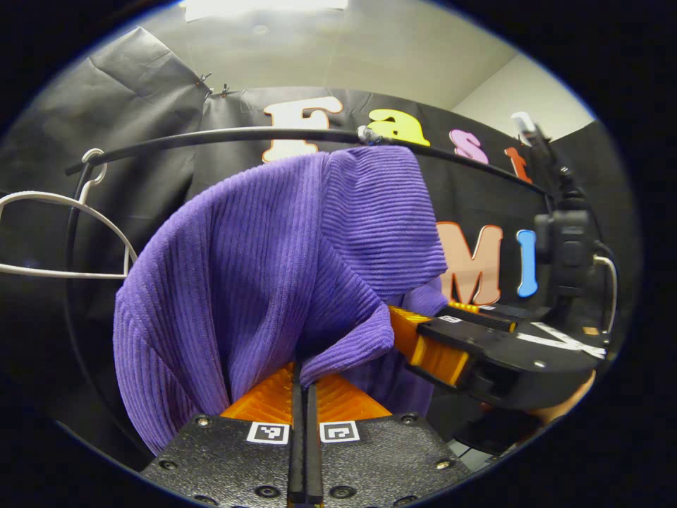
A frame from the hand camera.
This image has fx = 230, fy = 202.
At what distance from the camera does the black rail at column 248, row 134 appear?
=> 7.6 inches
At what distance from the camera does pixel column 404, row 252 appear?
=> 4.9 inches
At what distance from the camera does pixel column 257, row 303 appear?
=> 3.9 inches
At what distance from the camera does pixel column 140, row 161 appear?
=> 12.9 inches
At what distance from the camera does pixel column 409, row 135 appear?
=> 26.6 inches
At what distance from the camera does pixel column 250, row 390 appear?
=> 3.4 inches
